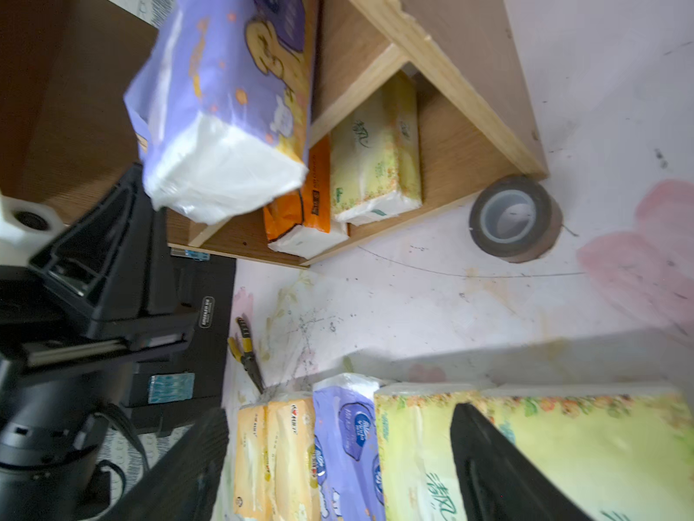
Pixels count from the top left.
To push the brown tape roll aside, should the gripper travel along the left or right part of the frame? right
Were the yellow-green tissue pack at [376, 174] swapped with the lavender tissue pack at [217, 98], would the yellow-green tissue pack at [376, 174] move toward the left side of the frame? yes
Is the horizontal gap from the brown tape roll to the right edge bigger than half the image width? no
After turning the picture upside down, would the brown tape roll end up nearer the top edge than the lavender tissue pack at [217, 98]? yes
If someone wants the gripper to touch the lavender tissue pack at [217, 98], which way, left or right, should they move it in the camera's view? left
Would the brown tape roll take up more of the picture if it were relocated to the lavender tissue pack at [217, 98]'s position? yes
